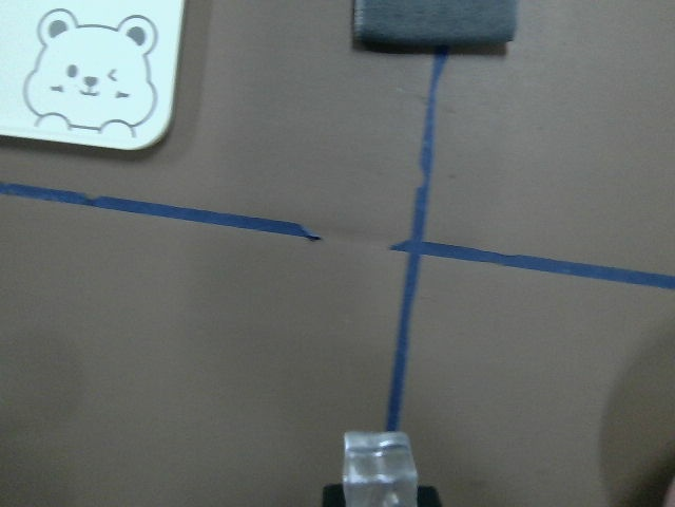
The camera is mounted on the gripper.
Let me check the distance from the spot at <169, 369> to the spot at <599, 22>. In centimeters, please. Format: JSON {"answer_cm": 42.4}
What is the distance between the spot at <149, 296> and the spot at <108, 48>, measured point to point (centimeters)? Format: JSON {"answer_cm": 20.3}
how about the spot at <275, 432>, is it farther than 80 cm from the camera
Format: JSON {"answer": false}
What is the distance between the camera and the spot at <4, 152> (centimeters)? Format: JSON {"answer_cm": 40.1}
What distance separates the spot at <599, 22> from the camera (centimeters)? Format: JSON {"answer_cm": 36.3}
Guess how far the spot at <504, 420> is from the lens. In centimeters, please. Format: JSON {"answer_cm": 36.6}
